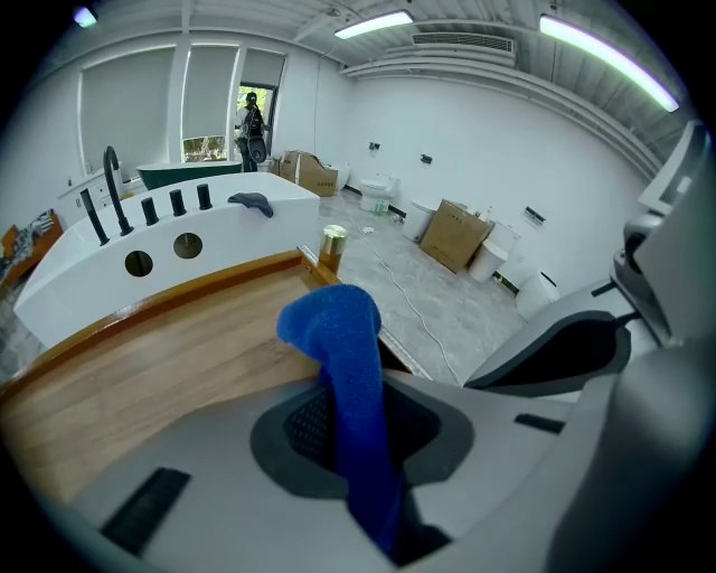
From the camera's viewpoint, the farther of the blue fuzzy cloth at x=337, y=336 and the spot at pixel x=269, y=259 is the spot at pixel x=269, y=259.
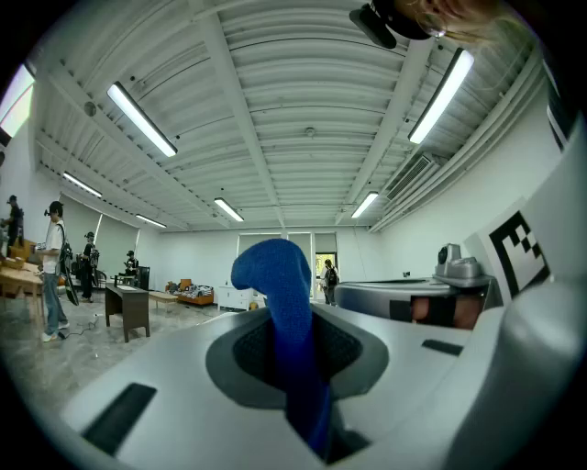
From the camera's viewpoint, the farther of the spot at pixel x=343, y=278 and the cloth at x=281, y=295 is the spot at pixel x=343, y=278.
